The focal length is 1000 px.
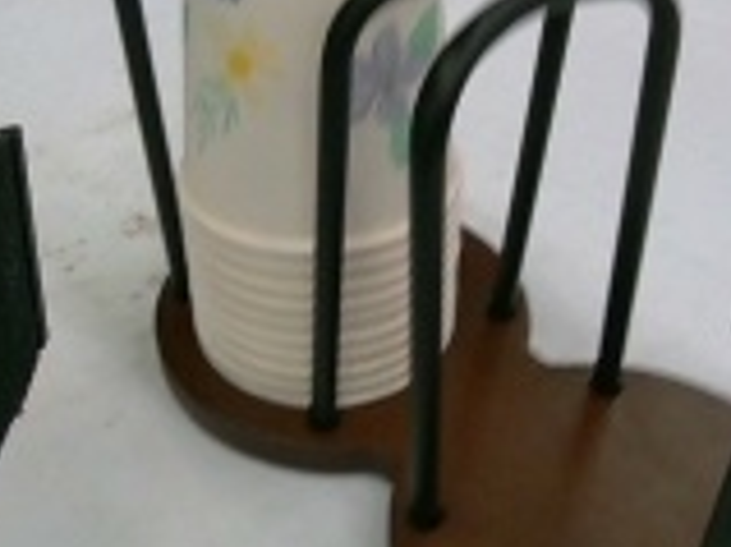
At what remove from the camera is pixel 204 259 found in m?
0.245

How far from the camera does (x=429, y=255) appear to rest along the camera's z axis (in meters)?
0.183

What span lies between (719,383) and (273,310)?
0.421 ft

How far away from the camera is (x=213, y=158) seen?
0.745 feet

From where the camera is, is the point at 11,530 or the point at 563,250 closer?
the point at 11,530

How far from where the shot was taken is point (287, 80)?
0.207 m

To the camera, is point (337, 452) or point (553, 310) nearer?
point (337, 452)

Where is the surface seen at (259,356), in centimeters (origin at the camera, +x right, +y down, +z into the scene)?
(-2.7, 2.1, 25.0)

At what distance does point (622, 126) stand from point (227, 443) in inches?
8.27

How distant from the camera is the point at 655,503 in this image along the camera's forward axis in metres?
0.236

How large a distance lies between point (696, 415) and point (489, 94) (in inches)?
7.39

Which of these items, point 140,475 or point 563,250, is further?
point 563,250

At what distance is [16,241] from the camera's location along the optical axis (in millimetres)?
101

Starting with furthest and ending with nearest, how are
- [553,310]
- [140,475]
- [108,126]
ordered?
1. [108,126]
2. [553,310]
3. [140,475]

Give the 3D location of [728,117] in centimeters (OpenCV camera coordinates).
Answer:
(14.0, -6.1, 39.1)

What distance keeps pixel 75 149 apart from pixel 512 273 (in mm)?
186

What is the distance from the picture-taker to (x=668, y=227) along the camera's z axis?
0.338 meters

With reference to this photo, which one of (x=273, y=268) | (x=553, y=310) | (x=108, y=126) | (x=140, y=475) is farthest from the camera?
(x=108, y=126)

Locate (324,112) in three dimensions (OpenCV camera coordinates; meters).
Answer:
(-0.008, -0.031, 0.194)

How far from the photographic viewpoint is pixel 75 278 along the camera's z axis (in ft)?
1.031

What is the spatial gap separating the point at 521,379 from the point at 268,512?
0.074 meters

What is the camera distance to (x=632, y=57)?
42.9 cm

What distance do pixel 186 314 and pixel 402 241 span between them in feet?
0.262
